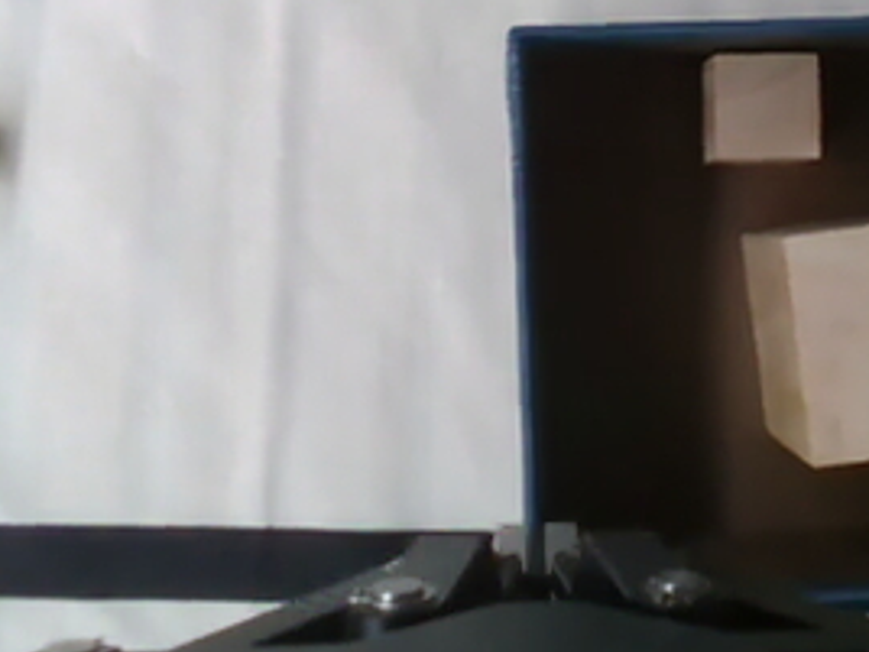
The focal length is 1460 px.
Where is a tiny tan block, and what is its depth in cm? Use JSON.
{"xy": [760, 82], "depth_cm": 40.8}
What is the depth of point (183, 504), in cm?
42.4
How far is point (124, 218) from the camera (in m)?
0.428
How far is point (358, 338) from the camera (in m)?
0.429
